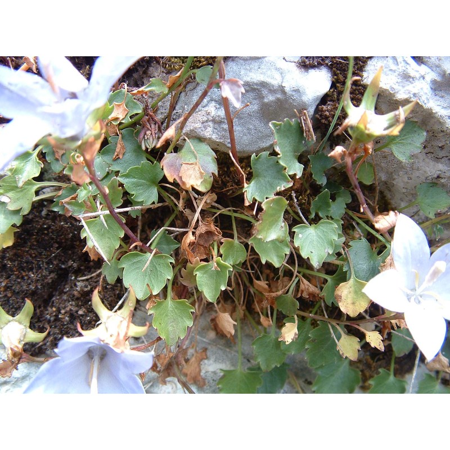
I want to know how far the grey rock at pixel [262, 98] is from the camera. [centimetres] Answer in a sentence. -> Seen from the camera, the grey rock at pixel [262, 98] lies at a depth of 24.2 centimetres.
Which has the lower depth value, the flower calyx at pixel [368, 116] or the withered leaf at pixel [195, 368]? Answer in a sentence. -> The flower calyx at pixel [368, 116] and the withered leaf at pixel [195, 368] differ in depth, and the closer of them is the flower calyx.
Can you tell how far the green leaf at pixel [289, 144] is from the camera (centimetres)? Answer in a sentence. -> The green leaf at pixel [289, 144] has a depth from the camera of 23.5 centimetres.
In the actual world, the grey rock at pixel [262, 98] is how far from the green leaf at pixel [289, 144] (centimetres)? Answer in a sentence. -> A straight line from the grey rock at pixel [262, 98] to the green leaf at pixel [289, 144] would be 2.5 centimetres long.
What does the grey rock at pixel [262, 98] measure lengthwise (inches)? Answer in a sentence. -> Taking its longest dimension, the grey rock at pixel [262, 98] measures about 2.7 inches.
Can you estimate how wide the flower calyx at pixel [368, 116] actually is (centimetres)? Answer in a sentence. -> Side to side, the width of the flower calyx at pixel [368, 116] is about 2.5 centimetres.
